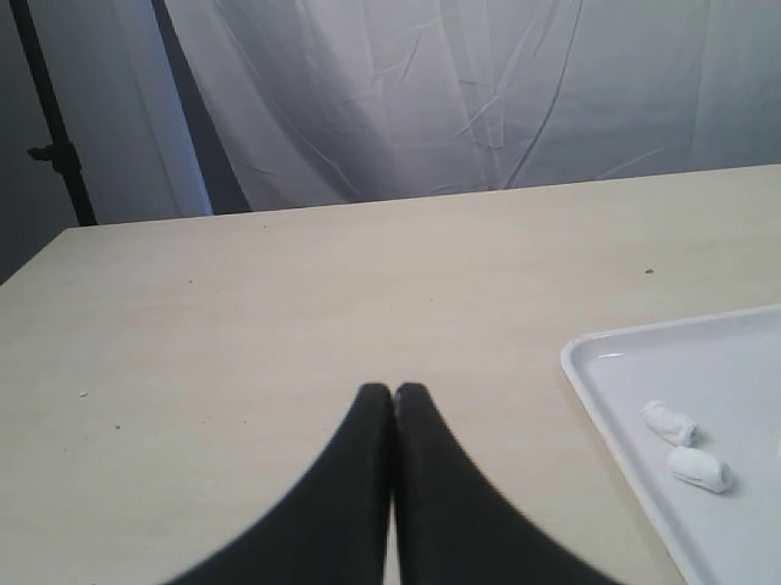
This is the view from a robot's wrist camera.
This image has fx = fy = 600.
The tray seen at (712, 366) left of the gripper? no
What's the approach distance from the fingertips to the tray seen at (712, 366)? 24.1 centimeters
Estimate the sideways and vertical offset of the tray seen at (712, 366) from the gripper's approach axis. right: 20.6 centimeters and down: 12.6 centimeters
